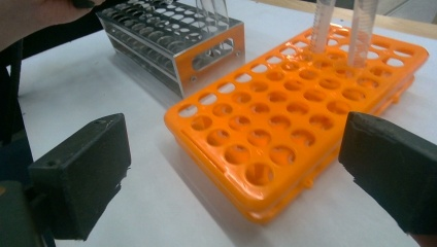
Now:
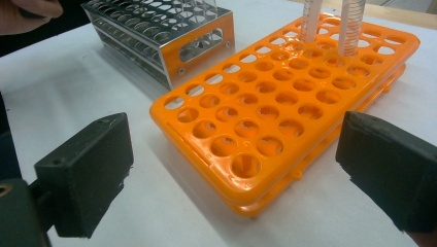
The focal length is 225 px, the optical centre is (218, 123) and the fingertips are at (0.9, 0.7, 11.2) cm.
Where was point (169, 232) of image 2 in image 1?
[181, 236]
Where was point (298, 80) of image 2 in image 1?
[308, 91]
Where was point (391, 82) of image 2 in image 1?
[400, 93]
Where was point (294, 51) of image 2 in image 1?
[303, 62]
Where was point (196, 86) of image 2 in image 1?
[208, 95]
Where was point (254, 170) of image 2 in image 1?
[266, 178]
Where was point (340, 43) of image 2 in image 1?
[349, 54]
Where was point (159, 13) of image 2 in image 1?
[172, 23]
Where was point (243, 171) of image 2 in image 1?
[255, 179]
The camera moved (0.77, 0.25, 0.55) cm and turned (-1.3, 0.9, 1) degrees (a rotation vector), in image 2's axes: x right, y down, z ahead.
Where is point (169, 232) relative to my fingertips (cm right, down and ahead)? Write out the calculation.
In image 1: (181, 236)
Lens distortion: small
Corrected for the turn = (181, 236) rotated by (1.3, -0.9, -1) degrees = (180, 231)
Shift in x = 180 - 169 = 11 px
Pixels from centre = 180 - 218 = -38 px
Depth = (focal length * move right - pixels from centre * move ahead) / shift = (225 * 0.77 - (-38) * 0.55) / 11 = (173.25 - (-20.9)) / 11 = 194.15 / 11 = 17.7 cm
Right of the camera = (x - centre x) * depth / focal length = (169 - 218) * 17.7 / 225 = -3.9 cm
Down from the camera = (y - centre y) * depth / focal length = (232 - 123) * 17.7 / 225 = 8.6 cm
From the fingertips = (right, down, depth) - fingertips = (-3.9, 8.6, 17.7) - (0.9, 0.7, 11.2) = (-4.8, 7.9, 6.5) cm
Is that point where the fingertips would close? no
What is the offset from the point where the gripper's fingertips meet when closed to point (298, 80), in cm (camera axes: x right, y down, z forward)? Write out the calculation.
In image 1: (308, 91)
Lens distortion: small
Corrected for the turn = (308, 91) rotated by (1.3, -0.9, -1) degrees = (304, 84)
Shift in x = 304 - 298 = 6 px, too small to triangulate
Estimated depth ~ 19.6 cm
Right of the camera = (x - centre x) * depth / focal length = (298 - 218) * 19.6 / 225 = 7.0 cm
Down from the camera = (y - centre y) * depth / focal length = (80 - 123) * 19.6 / 225 = -3.7 cm
From the fingertips = (right, down, depth) - fingertips = (7.0, -3.7, 19.6) - (0.9, 0.7, 11.2) = (6.1, -4.4, 8.4) cm
Is that point where the fingertips would close? no
